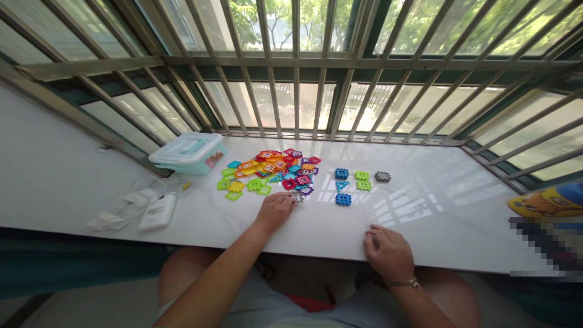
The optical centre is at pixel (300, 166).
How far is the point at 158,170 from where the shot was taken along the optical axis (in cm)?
58.8

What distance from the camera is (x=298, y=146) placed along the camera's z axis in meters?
0.873

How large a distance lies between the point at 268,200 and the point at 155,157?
0.466m

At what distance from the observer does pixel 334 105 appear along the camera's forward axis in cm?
68.4

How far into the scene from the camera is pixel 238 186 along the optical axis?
54.6cm

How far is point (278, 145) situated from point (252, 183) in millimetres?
409

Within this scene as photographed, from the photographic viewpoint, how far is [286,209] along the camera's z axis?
41.3cm

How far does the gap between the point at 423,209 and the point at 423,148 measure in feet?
2.182

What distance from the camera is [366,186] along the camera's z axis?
0.553m

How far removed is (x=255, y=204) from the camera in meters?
0.497

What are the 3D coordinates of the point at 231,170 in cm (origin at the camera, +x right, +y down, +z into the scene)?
(-30.5, 2.4, 62.0)

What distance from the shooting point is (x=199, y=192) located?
0.541 m

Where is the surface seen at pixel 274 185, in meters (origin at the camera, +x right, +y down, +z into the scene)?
(-0.102, 0.102, 0.556)

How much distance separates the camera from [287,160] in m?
0.650

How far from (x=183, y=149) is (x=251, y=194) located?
36.7 centimetres

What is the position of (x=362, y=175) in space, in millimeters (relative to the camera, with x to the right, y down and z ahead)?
(257, 51, 590)
